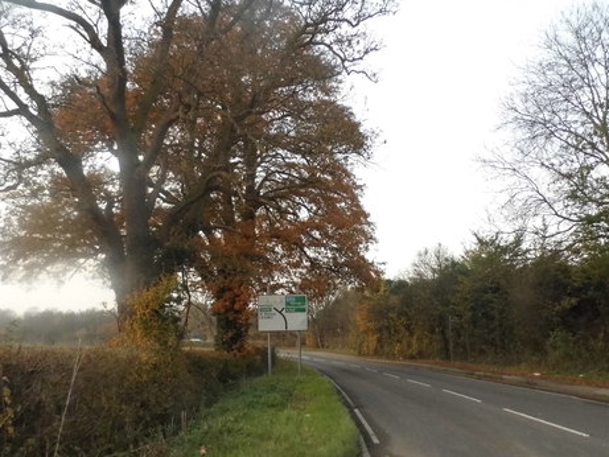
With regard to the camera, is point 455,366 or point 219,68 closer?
point 219,68

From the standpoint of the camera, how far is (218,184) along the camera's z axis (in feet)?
65.7

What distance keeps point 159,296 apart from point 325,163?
9124mm

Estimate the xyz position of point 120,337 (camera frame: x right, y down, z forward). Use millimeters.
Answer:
(-4286, 2547, 14663)

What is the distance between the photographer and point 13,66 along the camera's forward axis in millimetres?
17398

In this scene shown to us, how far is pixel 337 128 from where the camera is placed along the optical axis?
19201 mm

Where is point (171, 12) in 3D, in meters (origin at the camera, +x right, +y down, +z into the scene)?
(-3.95, -6.39, 18.85)

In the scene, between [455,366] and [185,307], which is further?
[455,366]

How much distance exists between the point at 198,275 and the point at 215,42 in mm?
9493

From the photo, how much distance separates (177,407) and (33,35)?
10784mm

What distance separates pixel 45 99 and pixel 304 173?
31.9 ft

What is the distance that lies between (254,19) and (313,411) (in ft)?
40.2

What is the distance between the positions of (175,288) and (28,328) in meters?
5.75

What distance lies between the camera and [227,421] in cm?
1198

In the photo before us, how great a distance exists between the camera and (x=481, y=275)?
33.6m

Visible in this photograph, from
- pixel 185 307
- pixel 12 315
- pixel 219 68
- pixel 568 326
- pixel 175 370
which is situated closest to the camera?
pixel 12 315

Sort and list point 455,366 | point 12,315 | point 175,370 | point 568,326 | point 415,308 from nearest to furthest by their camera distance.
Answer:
1. point 12,315
2. point 175,370
3. point 568,326
4. point 455,366
5. point 415,308

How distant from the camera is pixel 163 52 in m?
18.6

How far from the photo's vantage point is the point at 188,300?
2228 centimetres

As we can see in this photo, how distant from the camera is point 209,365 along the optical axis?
64.0 feet

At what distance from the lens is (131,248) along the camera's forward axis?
63.0 feet

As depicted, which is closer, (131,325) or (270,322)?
(131,325)

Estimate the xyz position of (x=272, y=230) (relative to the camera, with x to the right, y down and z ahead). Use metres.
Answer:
(-1.23, 0.08, 24.42)
